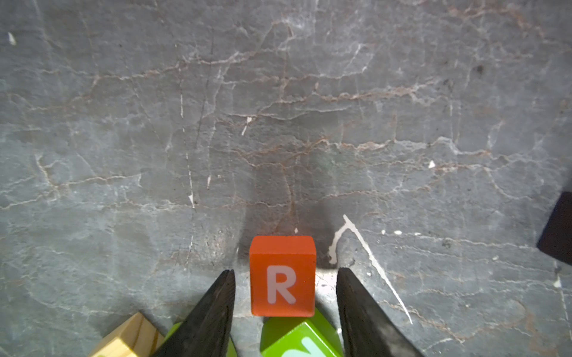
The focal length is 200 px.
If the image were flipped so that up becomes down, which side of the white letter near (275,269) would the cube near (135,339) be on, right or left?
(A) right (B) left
(B) left
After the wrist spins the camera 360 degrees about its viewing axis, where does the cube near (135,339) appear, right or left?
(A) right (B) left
(B) left
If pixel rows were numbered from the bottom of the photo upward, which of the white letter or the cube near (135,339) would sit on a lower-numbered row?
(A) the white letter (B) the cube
(B) the cube
